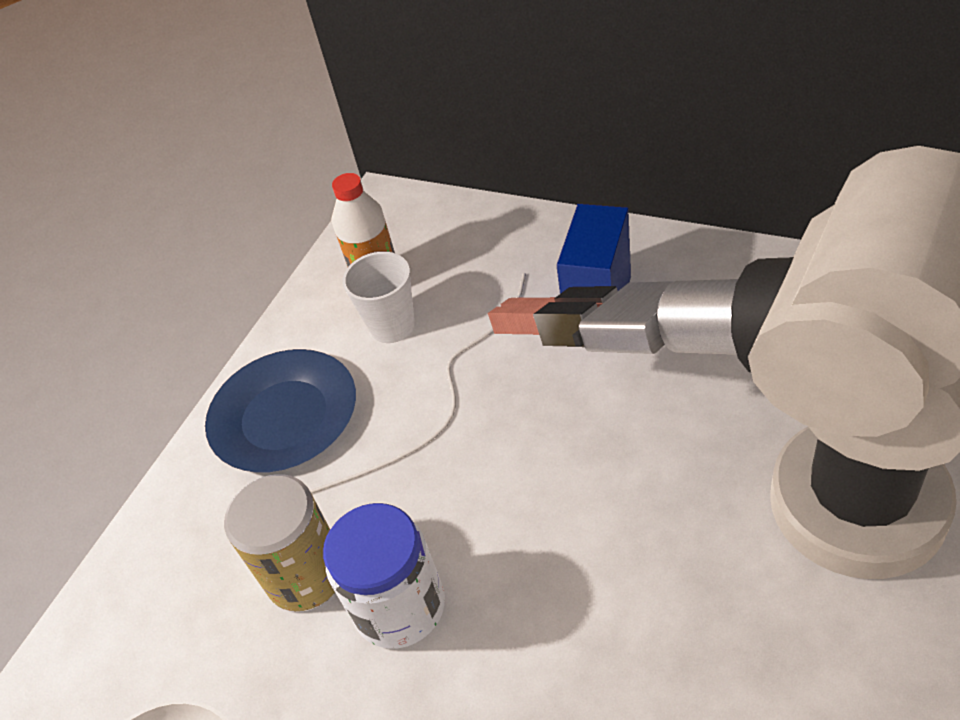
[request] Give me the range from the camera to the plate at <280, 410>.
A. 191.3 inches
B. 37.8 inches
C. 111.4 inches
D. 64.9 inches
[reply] B.
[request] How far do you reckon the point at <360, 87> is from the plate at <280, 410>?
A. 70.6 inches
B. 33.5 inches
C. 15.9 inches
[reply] C.
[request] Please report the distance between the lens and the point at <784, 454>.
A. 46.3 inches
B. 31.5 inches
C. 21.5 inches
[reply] B.
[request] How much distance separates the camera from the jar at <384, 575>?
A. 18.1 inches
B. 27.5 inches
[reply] B.
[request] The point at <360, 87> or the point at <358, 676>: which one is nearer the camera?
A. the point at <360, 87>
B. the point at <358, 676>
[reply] B.
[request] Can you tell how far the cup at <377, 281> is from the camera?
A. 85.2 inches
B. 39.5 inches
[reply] B.
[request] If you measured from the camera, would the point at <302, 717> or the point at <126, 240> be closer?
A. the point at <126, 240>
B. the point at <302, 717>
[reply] B.
